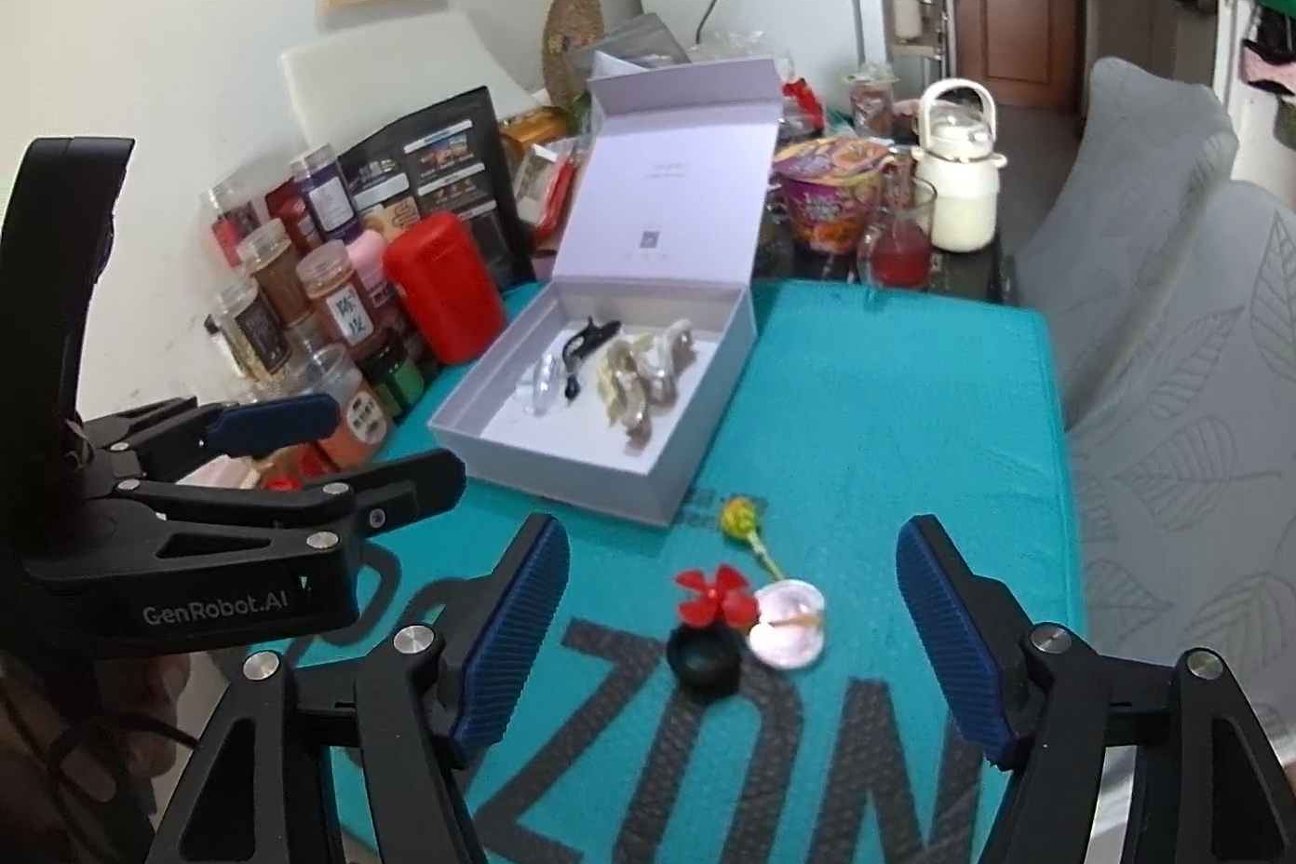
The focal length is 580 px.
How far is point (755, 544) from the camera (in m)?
0.368
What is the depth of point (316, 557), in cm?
8.3
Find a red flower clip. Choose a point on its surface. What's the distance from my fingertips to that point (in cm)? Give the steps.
Where the fingertips would meet: at (736, 527), depth ~ 12.9 cm
Red flower clip: at (726, 596), depth ~ 32.4 cm
Forward = object depth - fingertip depth = 32.4 - 12.9 = 19.5 cm
Right of the fingertips ~ -0.4 cm
Down from the fingertips ~ 9.9 cm
Total distance = sqrt(forward**2 + right**2 + down**2) = sqrt(19.5**2 + (-0.4)**2 + 9.9**2) = 21.9 cm
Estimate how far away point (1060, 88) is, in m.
3.117
